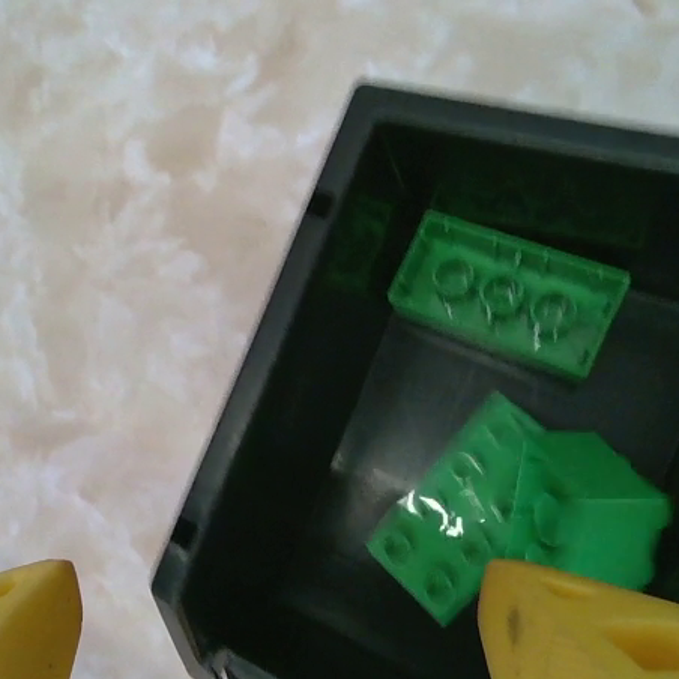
Query: Which way should the gripper drift, right or left, to bump into the green brick near 535,304?
Result: right
Query: If a printed copy of the photo were rotated by 180 degrees twice, where would the green brick near 535,304 be, right or left?
Result: right
